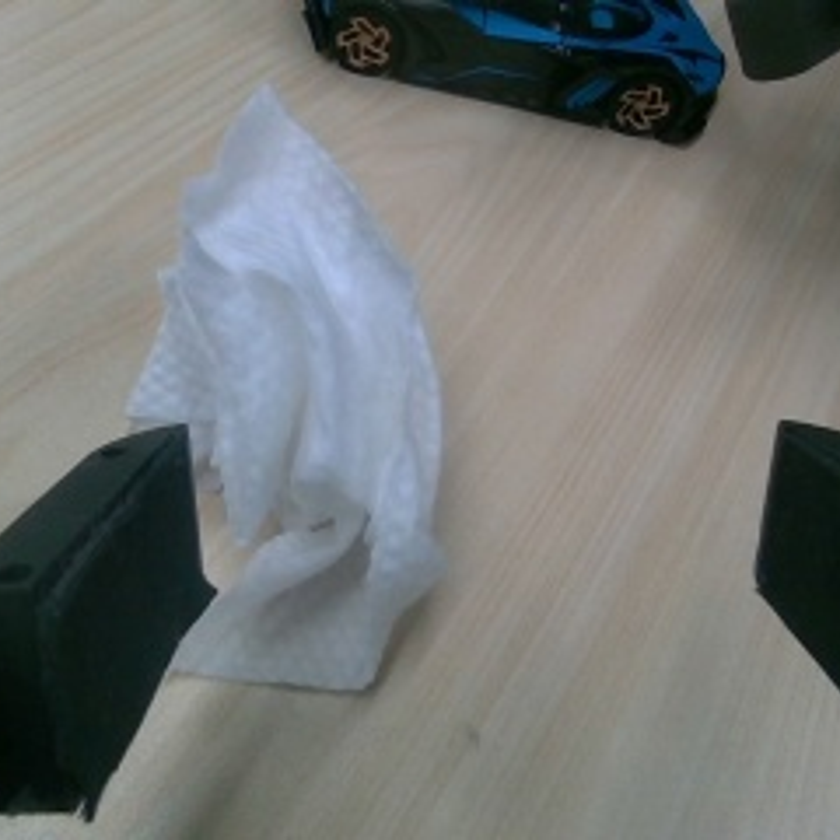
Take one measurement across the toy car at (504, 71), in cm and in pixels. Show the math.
Real size ≈ 12.1 cm
Endpoints: (351, 71), (722, 71)
Size in pixels = 722 - 351 = 371 px
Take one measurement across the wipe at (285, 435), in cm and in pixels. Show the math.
Real size ≈ 10.9 cm
Endpoints: (279, 102), (291, 683)
Size in pixels = √((291 - 279)² + (683 - 102)²) = 581 px
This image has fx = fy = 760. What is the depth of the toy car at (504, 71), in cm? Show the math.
Distance from the camera = focal length · real size / size in pixels = 760 · 12.1 / 371 = 24.8 cm
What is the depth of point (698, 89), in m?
0.239
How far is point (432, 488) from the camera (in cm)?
14.6
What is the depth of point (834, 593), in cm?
8.3
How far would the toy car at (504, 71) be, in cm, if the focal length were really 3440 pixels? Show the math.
Distance from the camera = focal length · real size / size in pixels = 3440 · 12.1 / 371 = 112.2 cm
